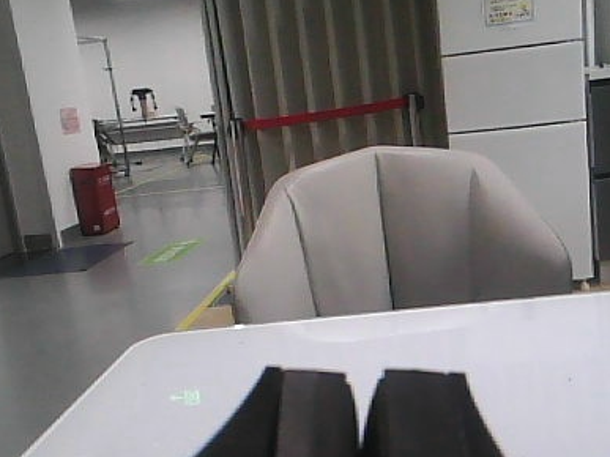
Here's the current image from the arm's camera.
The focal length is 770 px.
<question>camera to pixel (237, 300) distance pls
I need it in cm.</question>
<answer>about 106.5 centimetres</answer>
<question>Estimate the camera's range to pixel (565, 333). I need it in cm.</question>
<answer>about 75.4 centimetres</answer>
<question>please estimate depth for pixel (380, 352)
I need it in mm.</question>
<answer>about 775 millimetres</answer>
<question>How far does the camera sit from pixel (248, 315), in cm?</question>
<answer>about 105.5 centimetres</answer>
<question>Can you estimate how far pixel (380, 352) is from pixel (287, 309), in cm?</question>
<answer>about 33.7 centimetres</answer>
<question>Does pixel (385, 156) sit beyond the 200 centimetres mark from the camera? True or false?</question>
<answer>false</answer>
